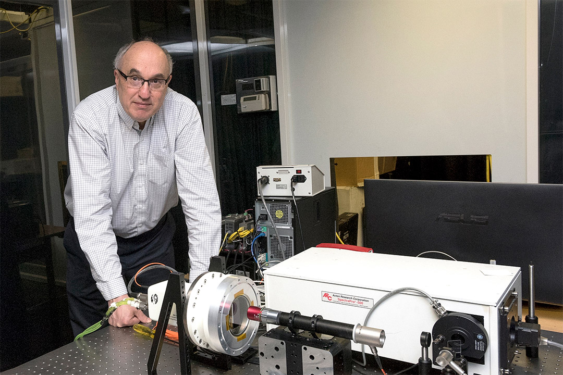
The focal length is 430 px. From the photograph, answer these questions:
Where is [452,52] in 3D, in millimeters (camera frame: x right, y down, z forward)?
(1015, -802, 2525)

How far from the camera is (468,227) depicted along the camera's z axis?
1182mm

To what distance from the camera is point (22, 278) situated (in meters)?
2.26

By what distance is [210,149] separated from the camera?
11.3 feet

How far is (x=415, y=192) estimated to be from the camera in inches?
50.0

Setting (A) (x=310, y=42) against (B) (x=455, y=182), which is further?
(A) (x=310, y=42)

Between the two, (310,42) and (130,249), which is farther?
(310,42)

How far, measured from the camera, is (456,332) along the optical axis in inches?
34.8

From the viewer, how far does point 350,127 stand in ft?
9.59

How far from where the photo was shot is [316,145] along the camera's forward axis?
3.10 meters

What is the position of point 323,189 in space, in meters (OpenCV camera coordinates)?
(0.23, 0.01, 2.35)

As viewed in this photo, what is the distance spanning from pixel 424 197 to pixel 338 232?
4.96ft

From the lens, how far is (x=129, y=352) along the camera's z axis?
1.15 metres

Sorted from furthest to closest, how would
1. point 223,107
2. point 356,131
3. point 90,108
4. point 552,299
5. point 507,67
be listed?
point 223,107, point 356,131, point 507,67, point 90,108, point 552,299

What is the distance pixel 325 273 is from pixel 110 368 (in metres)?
0.59

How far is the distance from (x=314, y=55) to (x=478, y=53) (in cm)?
109

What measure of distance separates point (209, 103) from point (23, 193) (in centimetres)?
160

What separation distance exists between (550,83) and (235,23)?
2211 millimetres

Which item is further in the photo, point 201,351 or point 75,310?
point 75,310

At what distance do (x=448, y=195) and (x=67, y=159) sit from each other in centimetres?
206

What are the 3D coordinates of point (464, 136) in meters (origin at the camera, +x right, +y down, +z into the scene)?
(1.09, -0.31, 2.54)

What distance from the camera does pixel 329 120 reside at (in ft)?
9.88

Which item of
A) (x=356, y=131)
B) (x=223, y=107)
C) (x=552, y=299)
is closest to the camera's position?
(x=552, y=299)
